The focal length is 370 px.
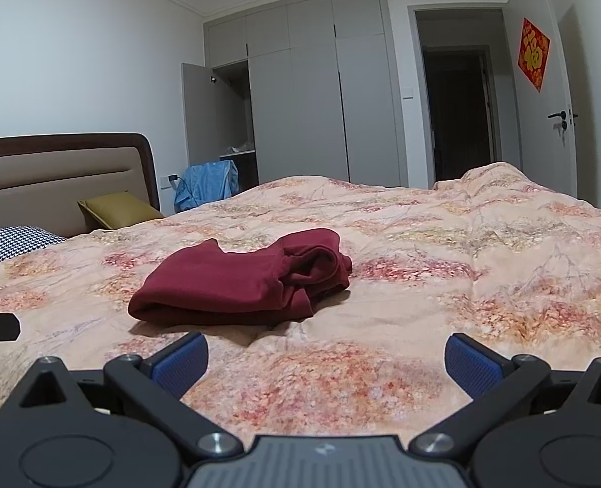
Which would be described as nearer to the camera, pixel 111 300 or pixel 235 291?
pixel 235 291

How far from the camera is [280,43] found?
9.764ft

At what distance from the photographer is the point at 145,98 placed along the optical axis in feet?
8.356

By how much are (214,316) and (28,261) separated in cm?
74.7

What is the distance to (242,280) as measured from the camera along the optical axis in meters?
0.399

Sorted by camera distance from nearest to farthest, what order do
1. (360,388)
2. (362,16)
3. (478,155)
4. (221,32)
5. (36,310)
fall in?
(360,388), (36,310), (362,16), (221,32), (478,155)

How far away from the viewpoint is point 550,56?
1.752 m

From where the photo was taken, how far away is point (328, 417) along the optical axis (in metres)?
0.212

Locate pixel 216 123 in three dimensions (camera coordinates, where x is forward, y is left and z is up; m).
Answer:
(3.419, 0.823, 1.164)

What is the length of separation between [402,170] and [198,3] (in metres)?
2.565

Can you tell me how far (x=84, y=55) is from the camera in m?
1.940

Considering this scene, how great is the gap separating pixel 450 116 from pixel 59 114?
399.3cm

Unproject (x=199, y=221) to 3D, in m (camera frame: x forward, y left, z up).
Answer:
(1.271, 0.354, 0.079)

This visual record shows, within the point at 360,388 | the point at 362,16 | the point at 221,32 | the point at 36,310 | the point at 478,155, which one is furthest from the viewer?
the point at 478,155

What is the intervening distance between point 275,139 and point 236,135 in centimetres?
75.7

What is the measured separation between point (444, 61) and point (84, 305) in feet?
14.992

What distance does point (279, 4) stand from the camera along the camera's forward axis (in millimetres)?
2904

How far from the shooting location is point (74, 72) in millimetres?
1884

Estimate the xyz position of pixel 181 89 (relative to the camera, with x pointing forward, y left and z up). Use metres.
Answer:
(2.933, 1.057, 1.346)

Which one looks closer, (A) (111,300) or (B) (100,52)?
(A) (111,300)

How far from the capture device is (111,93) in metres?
2.214

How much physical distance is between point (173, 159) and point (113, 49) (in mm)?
1048

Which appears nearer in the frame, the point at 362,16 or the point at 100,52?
the point at 100,52
